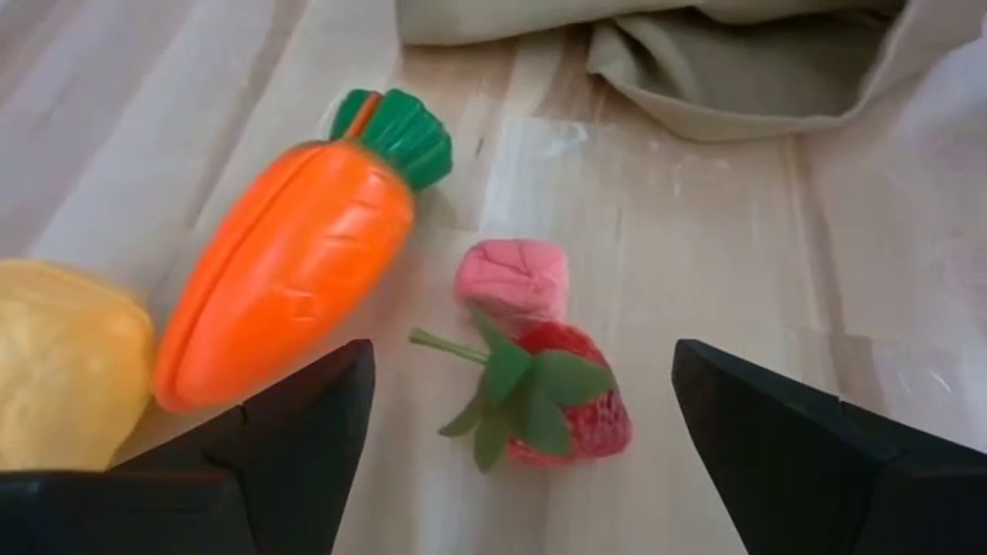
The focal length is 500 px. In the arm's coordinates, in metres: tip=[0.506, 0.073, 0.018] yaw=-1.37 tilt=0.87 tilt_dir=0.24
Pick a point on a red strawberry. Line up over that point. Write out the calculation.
Red strawberry: at (555, 403)
Spot straight below the gripper: (539, 362)
Gap right in the image ≈ 0.002 m
Gap up in the image ≈ -0.011 m
Image right, in the arm's axes = (cos(yaw), sin(yaw)) = (cos(-1.37), sin(-1.37)) = (0.199, -0.980)
Image up, in the arm's axes = (-sin(yaw), cos(yaw)) = (0.980, 0.199)
Move = gap right * image right + gap up * image up = 0.002 * (0.199, -0.980) + (-0.011) * (0.980, 0.199) = (-0.010, -0.004) m
New position = tip + move = (0.506, 0.073) + (-0.010, -0.004) = (0.496, 0.069) m
Distance to move = sqrt((-0.010)^2 + (-0.004)^2) = 0.011 m
Lined up to begin with (within 0.02 m)? 0.011 < 0.02, so yes
